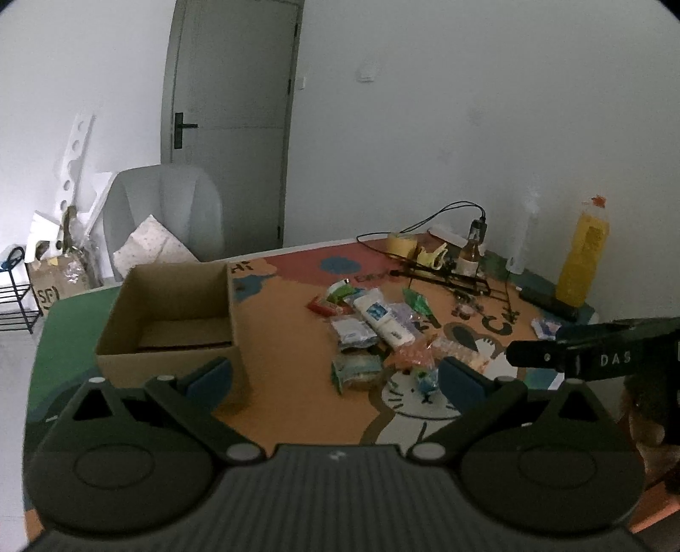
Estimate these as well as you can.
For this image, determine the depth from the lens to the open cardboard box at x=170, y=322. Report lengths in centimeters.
45 centimeters

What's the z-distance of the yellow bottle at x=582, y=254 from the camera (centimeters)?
60 centimeters

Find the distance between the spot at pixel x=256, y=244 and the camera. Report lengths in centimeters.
231 centimeters

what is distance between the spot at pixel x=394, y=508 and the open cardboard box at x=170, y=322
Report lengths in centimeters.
49 centimeters

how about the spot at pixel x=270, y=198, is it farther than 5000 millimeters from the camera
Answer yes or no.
no

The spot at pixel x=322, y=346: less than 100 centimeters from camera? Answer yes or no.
yes

